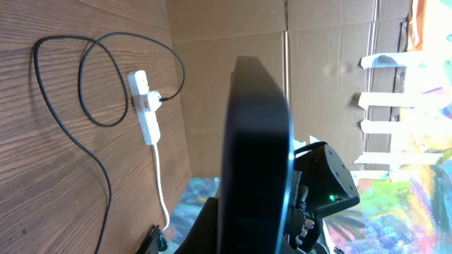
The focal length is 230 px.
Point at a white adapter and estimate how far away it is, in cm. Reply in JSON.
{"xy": [146, 98], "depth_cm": 58.5}
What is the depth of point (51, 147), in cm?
35.9
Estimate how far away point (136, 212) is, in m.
0.588
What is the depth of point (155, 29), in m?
0.767
